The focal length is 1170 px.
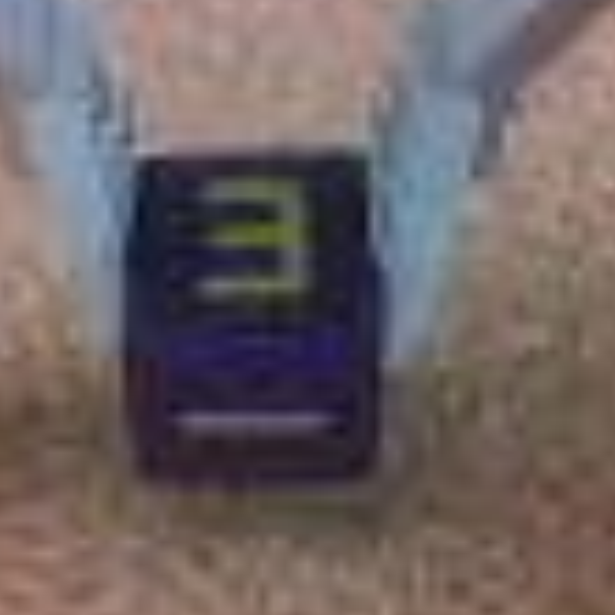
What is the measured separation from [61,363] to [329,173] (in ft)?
0.222

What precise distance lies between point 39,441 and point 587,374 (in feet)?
0.318

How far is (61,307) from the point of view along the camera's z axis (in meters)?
0.222

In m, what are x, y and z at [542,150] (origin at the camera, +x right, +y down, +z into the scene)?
(0.049, -0.033, 0.247)

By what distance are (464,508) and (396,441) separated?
0.017 meters

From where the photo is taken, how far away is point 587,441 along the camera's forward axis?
201 mm

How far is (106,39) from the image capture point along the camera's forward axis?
27.4cm

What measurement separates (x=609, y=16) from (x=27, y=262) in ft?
0.476

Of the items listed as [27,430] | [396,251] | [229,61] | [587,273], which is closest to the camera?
[396,251]

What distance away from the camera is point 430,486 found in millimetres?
196

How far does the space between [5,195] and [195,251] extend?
0.289 ft

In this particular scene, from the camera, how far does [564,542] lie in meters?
0.189

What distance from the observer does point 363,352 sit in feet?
0.523

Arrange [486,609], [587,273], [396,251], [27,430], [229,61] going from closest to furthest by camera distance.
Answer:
1. [396,251]
2. [486,609]
3. [27,430]
4. [587,273]
5. [229,61]

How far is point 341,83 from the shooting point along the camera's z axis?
10.31 inches

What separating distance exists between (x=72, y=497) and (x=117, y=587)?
0.019 meters

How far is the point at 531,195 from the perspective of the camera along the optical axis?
0.782 feet

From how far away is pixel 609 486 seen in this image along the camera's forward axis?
0.196m

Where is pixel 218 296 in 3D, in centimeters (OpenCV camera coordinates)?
(-1.2, -0.2, 16.4)

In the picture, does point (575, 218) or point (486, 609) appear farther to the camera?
point (575, 218)

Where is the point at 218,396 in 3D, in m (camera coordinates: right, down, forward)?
(-0.013, 0.013, 0.167)

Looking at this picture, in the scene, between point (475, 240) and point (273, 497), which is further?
point (475, 240)
